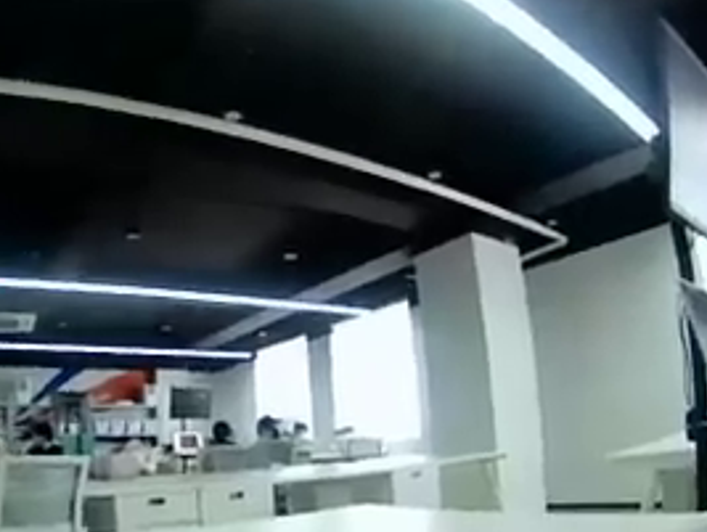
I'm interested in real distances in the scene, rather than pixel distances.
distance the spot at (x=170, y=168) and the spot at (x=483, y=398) approx 309.0 centimeters
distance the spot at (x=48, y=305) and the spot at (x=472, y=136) approx 484.5 centimeters
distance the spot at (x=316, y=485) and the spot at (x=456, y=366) approx 178.8 centimeters
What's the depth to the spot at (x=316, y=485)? The depth is 365.5 centimeters.
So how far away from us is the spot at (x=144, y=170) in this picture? It's 366.2 centimeters away.
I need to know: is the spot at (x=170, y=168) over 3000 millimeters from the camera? Yes.
